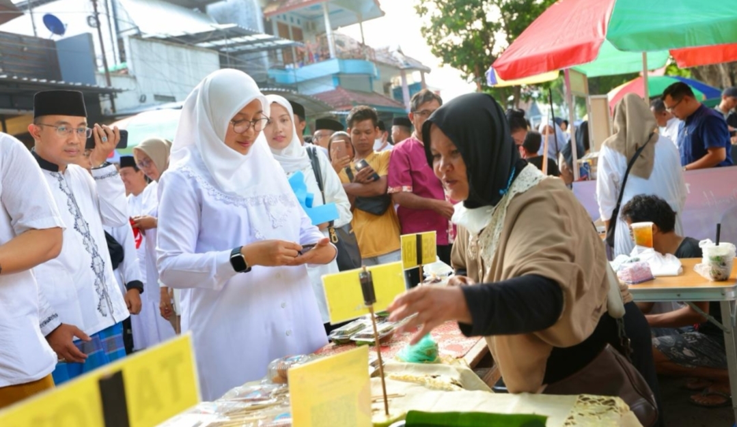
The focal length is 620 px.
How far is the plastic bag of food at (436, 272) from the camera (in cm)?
354.1
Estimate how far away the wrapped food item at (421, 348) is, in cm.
204.7
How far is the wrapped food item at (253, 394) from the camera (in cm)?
193.1
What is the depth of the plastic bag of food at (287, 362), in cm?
205.9
